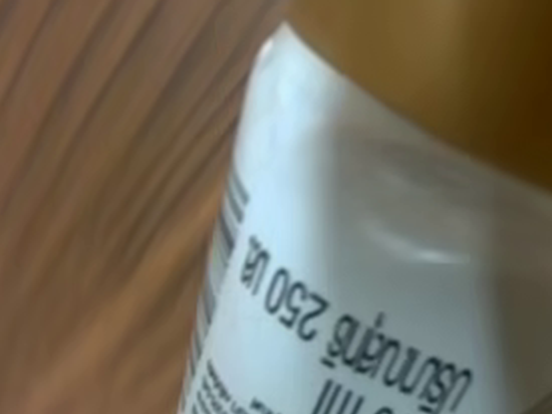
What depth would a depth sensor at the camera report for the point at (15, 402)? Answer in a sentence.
Looking through the camera, the point at (15, 402) is about 5.8 inches away.

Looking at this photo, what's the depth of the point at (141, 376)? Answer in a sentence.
The depth of the point at (141, 376) is 5.1 inches.

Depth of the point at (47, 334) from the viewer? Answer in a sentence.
The picture puts the point at (47, 334) at a depth of 5.5 inches.

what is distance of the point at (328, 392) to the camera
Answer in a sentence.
The z-distance from the camera to the point at (328, 392) is 2.1 inches.

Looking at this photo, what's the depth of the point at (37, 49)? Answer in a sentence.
From the viewpoint of this photo, the point at (37, 49) is 5.0 inches away.

